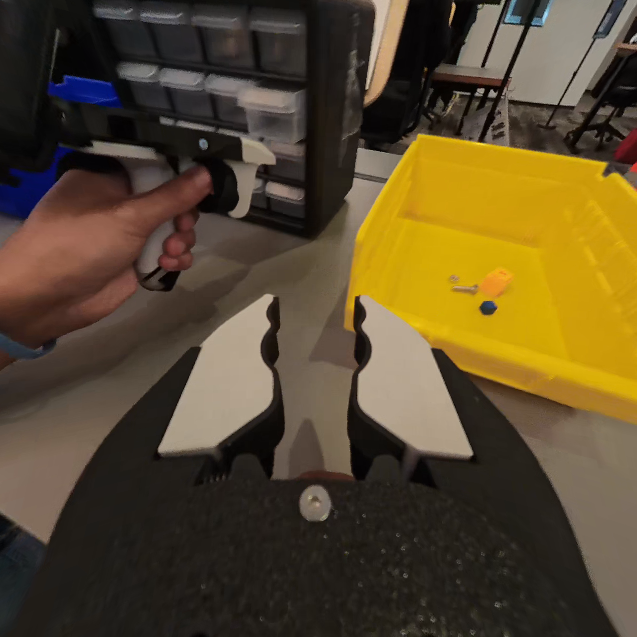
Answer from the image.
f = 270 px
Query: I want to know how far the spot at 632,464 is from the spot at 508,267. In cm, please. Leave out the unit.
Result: 21.9
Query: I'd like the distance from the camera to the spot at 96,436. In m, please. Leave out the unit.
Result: 0.178
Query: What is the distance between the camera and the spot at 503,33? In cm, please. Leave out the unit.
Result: 368.4
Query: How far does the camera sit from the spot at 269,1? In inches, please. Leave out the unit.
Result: 8.3
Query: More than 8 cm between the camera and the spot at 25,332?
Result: yes
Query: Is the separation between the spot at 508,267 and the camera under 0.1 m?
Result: no
